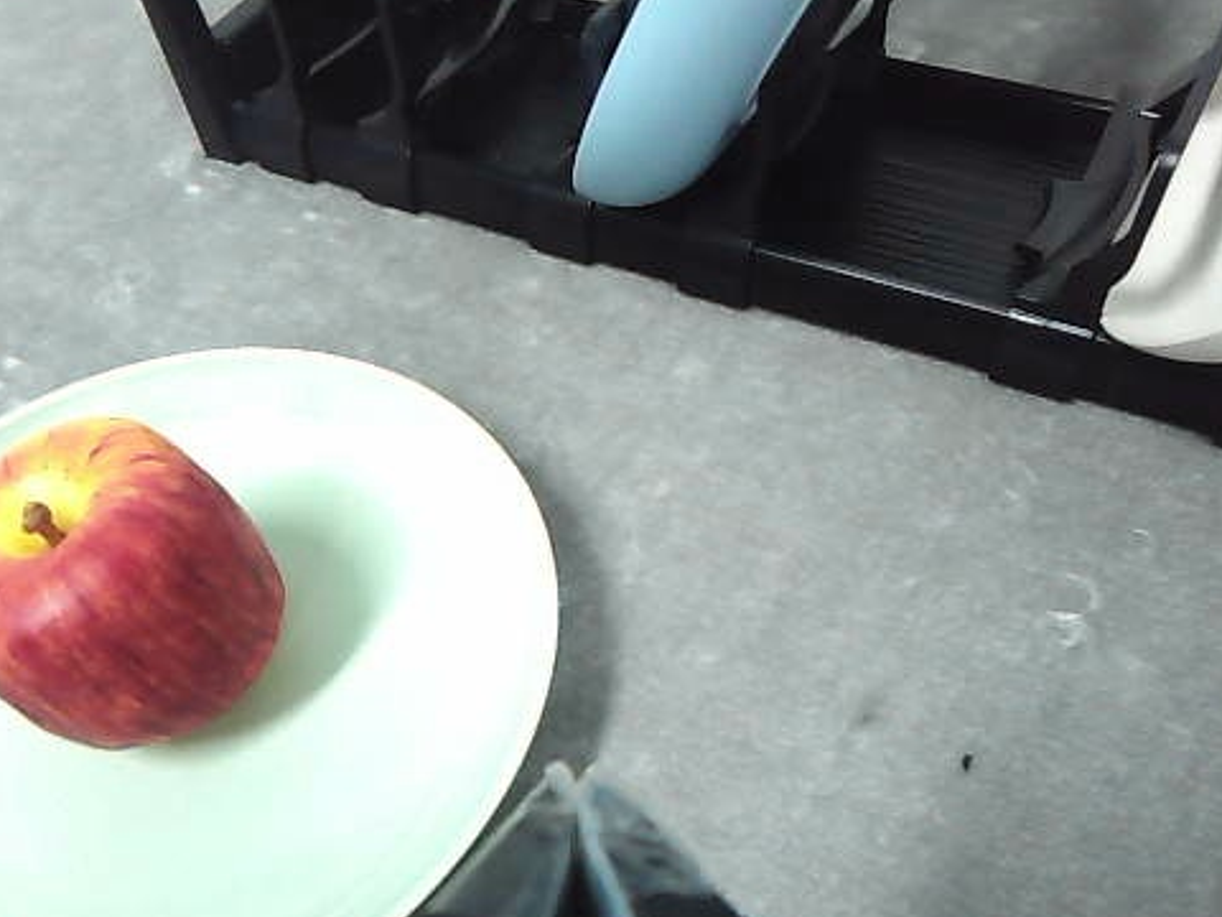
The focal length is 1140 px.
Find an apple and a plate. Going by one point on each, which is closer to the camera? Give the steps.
Apple: pixel (108, 584), depth ~ 23.3 cm
Plate: pixel (352, 742), depth ~ 28.0 cm
Comparison: 23.3 < 28.0
Closer to the camera: apple
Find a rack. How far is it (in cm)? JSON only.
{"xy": [889, 222], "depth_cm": 36.4}
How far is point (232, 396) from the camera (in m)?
0.34
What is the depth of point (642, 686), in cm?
28.6
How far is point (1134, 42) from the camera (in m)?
0.41
